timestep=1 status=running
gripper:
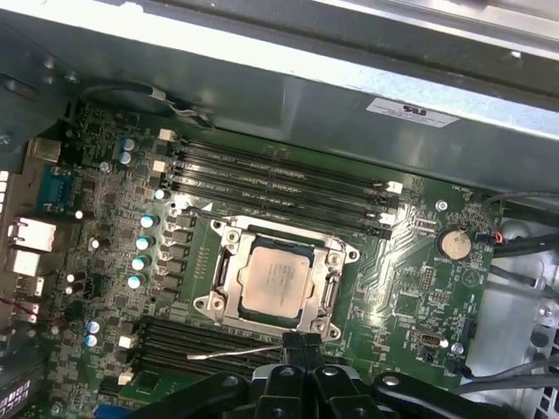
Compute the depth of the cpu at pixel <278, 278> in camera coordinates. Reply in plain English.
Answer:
The cpu at pixel <278, 278> has a depth from the camera of 0.228 metres.
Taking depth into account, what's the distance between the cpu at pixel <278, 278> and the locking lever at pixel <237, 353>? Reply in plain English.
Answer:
A string stretched from the cpu at pixel <278, 278> to the locking lever at pixel <237, 353> would measure 0.058 metres.
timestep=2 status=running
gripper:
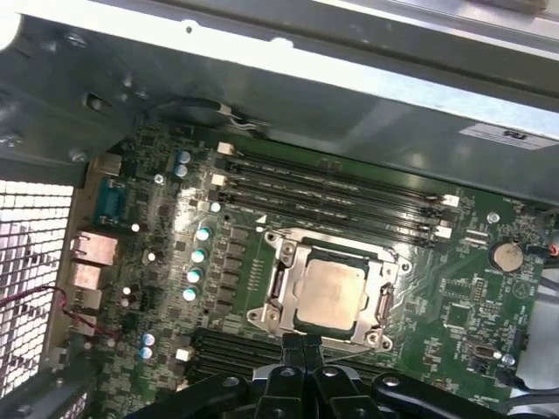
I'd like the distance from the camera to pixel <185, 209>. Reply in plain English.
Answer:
The camera's distance to pixel <185, 209> comes out to 0.234 metres.
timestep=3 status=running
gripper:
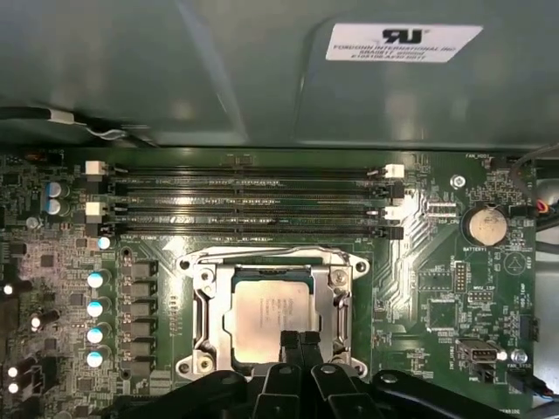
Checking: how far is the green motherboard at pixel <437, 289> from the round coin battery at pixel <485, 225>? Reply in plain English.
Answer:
The estimated distance from the round coin battery at pixel <485, 225> to the green motherboard at pixel <437, 289> is 0.042 metres.
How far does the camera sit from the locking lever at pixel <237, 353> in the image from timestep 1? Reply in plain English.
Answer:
The distance from the camera to the locking lever at pixel <237, 353> in the image from timestep 1 is 0.231 metres.
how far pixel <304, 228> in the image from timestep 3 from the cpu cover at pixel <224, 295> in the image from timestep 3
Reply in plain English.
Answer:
distance from pixel <304, 228> in the image from timestep 3 to the cpu cover at pixel <224, 295> in the image from timestep 3 is roughly 0.055 metres
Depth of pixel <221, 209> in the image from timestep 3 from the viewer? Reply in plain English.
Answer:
From where the picture was taken, pixel <221, 209> in the image from timestep 3 is about 0.184 metres away.
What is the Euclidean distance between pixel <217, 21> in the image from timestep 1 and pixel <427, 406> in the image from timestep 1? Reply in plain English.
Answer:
A string stretched from pixel <217, 21> in the image from timestep 1 to pixel <427, 406> in the image from timestep 1 would measure 0.116 metres.
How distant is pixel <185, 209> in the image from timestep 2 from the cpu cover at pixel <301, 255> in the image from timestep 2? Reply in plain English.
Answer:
The 3D distance between the cpu cover at pixel <301, 255> in the image from timestep 2 and pixel <185, 209> in the image from timestep 2 comes to 0.084 metres.
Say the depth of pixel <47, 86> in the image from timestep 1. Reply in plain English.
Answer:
Along the camera's viewing axis, pixel <47, 86> in the image from timestep 1 is 0.169 metres out.
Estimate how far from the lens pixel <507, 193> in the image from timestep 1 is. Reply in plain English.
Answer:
Pixel <507, 193> in the image from timestep 1 has a depth from the camera of 0.212 metres.
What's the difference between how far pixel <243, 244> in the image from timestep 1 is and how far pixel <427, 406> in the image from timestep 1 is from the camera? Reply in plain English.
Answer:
Seen from the camera, pixel <243, 244> in the image from timestep 1 lies further off than pixel <427, 406> in the image from timestep 1 by about 0.132 metres.
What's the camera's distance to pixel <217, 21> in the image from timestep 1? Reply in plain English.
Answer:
Judging by eye, pixel <217, 21> in the image from timestep 1 is 0.084 metres from the camera.
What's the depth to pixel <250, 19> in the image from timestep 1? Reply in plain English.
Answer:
The range from the camera to pixel <250, 19> in the image from timestep 1 is 0.083 metres.
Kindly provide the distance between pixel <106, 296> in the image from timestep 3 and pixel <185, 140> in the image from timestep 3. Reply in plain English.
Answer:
The actual distance between pixel <106, 296> in the image from timestep 3 and pixel <185, 140> in the image from timestep 3 is close to 0.093 metres.
